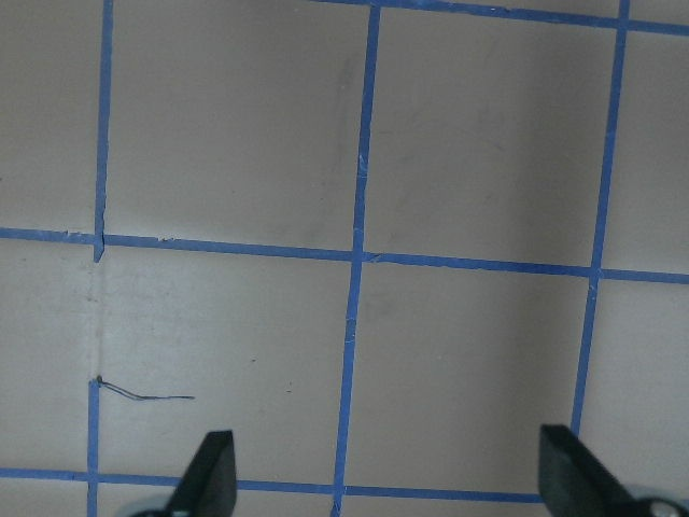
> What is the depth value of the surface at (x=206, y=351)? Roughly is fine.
The camera is separated from the surface at (x=206, y=351) by 0.49 meters.
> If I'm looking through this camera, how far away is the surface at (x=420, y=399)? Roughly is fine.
The estimated depth of the surface at (x=420, y=399) from the camera is 0.51 meters.
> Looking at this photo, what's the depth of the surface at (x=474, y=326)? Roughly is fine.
The surface at (x=474, y=326) is at a depth of 0.50 meters.
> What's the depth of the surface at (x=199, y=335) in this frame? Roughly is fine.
Judging by eye, the surface at (x=199, y=335) is 0.49 meters from the camera.
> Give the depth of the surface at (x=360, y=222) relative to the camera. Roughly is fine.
The surface at (x=360, y=222) appears at a camera distance of 0.48 meters.
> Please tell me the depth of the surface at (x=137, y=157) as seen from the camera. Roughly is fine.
The surface at (x=137, y=157) sits 0.47 meters from the camera.
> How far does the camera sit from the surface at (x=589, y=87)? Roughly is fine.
Measured from the camera, the surface at (x=589, y=87) is 0.48 meters away.
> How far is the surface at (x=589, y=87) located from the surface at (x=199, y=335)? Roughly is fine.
The estimated distance from the surface at (x=199, y=335) to the surface at (x=589, y=87) is 0.45 meters.
